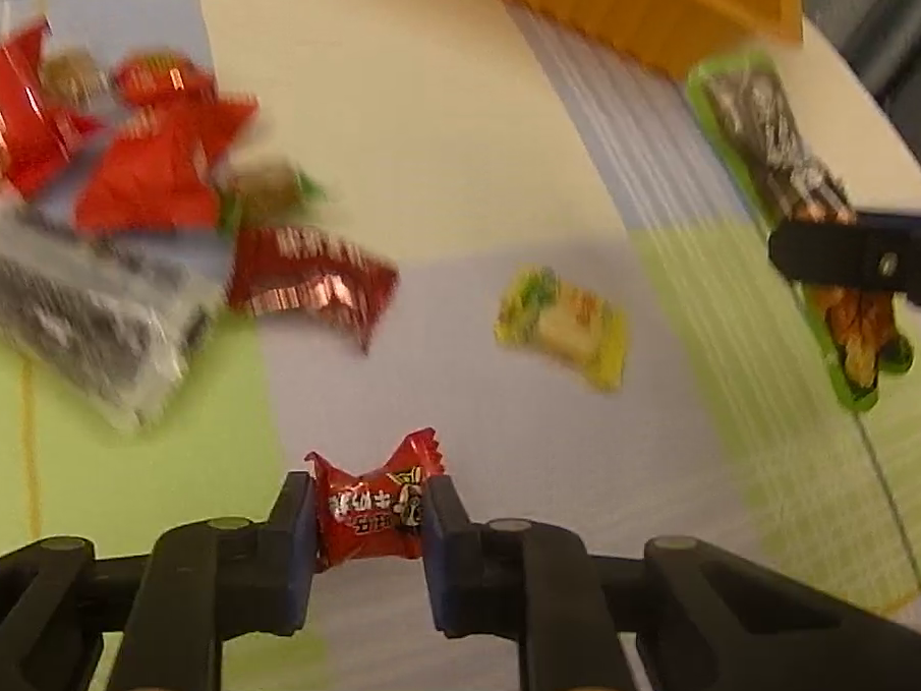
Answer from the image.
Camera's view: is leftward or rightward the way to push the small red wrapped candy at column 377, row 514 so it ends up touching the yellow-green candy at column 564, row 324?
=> rightward
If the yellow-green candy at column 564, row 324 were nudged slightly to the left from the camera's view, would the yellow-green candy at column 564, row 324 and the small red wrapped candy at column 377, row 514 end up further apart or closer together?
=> closer together
